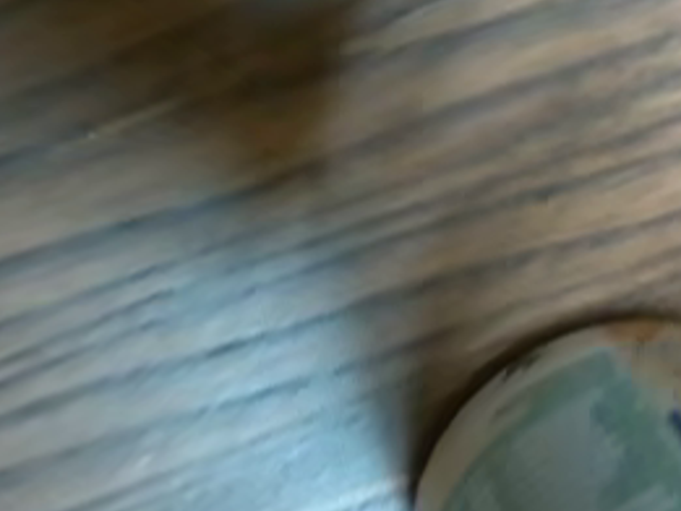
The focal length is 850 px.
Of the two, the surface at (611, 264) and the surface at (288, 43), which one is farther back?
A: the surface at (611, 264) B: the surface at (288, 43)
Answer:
A
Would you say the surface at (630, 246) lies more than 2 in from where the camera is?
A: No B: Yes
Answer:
B
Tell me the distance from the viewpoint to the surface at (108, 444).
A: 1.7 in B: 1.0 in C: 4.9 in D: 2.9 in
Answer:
C
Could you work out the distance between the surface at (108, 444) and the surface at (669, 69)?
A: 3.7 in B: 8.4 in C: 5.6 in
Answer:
A
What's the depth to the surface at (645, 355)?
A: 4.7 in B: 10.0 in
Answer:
A
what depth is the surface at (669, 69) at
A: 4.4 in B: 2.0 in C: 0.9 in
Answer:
A
